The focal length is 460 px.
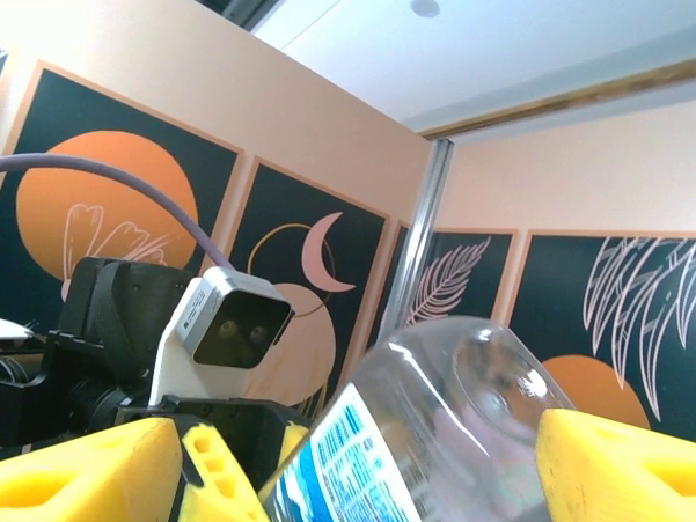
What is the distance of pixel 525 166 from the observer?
868mm

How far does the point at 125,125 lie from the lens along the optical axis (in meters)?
0.724

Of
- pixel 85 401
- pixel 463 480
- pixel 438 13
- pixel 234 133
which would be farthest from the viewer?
pixel 438 13

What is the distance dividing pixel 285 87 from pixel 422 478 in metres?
0.847

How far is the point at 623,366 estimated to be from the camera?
0.624 meters

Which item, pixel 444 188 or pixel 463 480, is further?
pixel 444 188

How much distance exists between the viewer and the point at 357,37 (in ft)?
8.357

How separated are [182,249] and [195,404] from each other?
0.619 metres

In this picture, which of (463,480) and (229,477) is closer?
(463,480)

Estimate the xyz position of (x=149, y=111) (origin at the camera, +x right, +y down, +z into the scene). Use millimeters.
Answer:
(-321, -242, 740)

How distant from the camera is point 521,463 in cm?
10.9

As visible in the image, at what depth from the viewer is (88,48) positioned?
2.263 feet

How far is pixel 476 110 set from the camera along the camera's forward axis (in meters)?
2.830

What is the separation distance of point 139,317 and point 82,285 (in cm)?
5.0

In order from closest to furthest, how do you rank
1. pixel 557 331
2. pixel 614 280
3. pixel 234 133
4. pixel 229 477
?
pixel 229 477 < pixel 614 280 < pixel 557 331 < pixel 234 133

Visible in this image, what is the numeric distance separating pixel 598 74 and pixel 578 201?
188.8 cm

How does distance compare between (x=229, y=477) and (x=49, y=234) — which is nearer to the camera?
(x=229, y=477)

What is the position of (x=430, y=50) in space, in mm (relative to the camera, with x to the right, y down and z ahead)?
(439, -1125, 2456)

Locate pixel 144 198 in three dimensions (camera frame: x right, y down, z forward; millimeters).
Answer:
(-334, -102, 747)

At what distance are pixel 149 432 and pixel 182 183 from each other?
2.476ft

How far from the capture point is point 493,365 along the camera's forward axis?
0.121 meters

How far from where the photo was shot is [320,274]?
930 millimetres

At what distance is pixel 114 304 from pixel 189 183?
56.4 centimetres
